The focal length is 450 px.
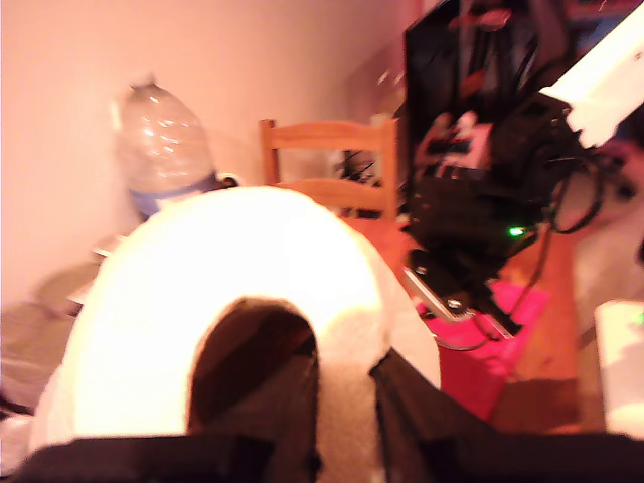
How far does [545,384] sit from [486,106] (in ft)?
9.379

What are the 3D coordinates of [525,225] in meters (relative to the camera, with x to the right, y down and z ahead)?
(0.180, -0.019, 0.418)

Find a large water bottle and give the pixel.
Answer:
(162, 146)

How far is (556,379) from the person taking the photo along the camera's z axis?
1.798ft

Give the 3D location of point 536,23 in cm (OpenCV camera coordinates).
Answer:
(110.3, -118.5, 242.6)

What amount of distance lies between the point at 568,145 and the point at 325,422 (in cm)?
36.2

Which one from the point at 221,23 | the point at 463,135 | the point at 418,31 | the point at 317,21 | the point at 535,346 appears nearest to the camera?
the point at 535,346

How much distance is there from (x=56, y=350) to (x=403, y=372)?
55.0 centimetres

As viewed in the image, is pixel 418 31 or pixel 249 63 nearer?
pixel 249 63

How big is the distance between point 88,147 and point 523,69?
9.375 ft

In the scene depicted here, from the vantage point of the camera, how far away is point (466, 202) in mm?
405

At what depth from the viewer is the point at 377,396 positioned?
0.362ft

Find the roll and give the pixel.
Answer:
(253, 303)

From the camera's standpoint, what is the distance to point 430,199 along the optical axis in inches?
16.46

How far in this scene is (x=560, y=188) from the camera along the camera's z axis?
407 mm

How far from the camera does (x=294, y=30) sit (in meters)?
1.256

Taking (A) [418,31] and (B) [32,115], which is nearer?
(B) [32,115]

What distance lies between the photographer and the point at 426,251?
1.492 feet

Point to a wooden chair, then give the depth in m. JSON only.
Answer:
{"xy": [327, 162], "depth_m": 1.458}

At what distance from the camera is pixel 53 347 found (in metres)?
0.538
